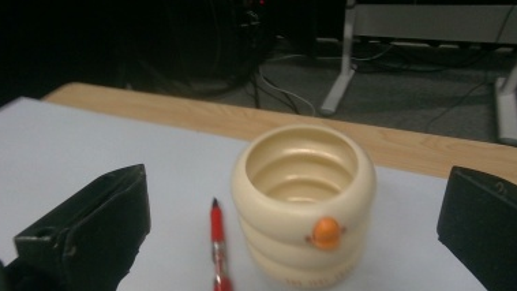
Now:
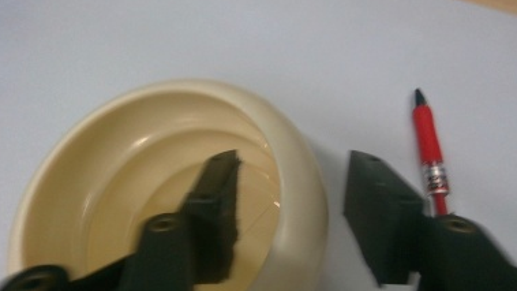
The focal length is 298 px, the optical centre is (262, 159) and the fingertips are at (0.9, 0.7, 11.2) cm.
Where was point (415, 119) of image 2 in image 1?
[211, 214]
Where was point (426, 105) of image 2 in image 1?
[218, 207]
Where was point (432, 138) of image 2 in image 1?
[218, 226]
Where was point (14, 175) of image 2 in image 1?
out of view
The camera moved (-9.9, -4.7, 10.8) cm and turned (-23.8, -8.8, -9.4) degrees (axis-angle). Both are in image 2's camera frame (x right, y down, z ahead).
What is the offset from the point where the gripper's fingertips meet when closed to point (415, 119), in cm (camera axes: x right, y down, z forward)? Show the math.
Same point in image 1: (211, 214)
Lens distortion: small
Without the rotation = (211, 214) rotated by (23.8, 8.8, 9.4) degrees = (259, 83)
Disparity in x = 259 - 415 = -156 px
Pixels from centre = 259 - 262 = -3 px
Depth = (focal length · move right - pixels from centre · move ahead) / disparity = (298 · (-9.9) - (-3) · 10.8) / (-156) = (-2950.2 - (-32.4)) / (-156) = -2917.8 / (-156) = 18.7 cm
Right of the camera = (x - centre x) · depth / focal length = (415 - 262) · 18.7 / 298 = 9.6 cm
Down from the camera = (y - centre y) · depth / focal length = (119 - 159) · 18.7 / 298 = -2.5 cm
From the fingertips = (right, down, depth) - fingertips = (9.6, -2.5, 18.7) - (0.9, 0.7, 11.2) = (8.7, -3.2, 7.5) cm
If I closed now, would that point be between the fingertips? no
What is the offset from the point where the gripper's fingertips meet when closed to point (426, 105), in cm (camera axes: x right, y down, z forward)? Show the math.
Same point in image 1: (218, 207)
Lens distortion: small
Without the rotation = (218, 207) rotated by (23.8, 8.8, 9.4) degrees = (267, 77)
Disparity in x = 267 - 426 = -159 px
Pixels from centre = 267 - 262 = 5 px
Depth = (focal length · move right - pixels from centre · move ahead) / disparity = (298 · (-9.9) - 5 · 10.8) / (-159) = (-2950.2 - 54) / (-159) = -3004.2 / (-159) = 18.9 cm
Right of the camera = (x - centre x) · depth / focal length = (426 - 262) · 18.9 / 298 = 10.4 cm
Down from the camera = (y - centre y) · depth / focal length = (105 - 159) · 18.9 / 298 = -3.4 cm
From the fingertips = (right, down, depth) - fingertips = (10.4, -3.4, 18.9) - (0.9, 0.7, 11.2) = (9.5, -4.1, 7.7) cm
If I closed now, would that point be between the fingertips? no
